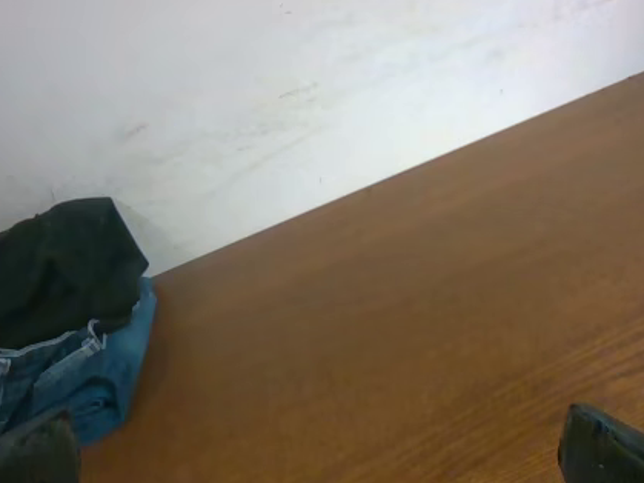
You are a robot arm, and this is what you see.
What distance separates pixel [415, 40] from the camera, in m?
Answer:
Its depth is about 0.599 m.
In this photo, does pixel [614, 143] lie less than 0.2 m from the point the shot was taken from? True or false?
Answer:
false
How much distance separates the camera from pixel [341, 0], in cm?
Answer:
56.0 cm from the camera.
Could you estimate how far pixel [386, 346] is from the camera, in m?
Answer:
I'd say 0.377 m.
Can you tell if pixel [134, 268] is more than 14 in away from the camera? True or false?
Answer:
true
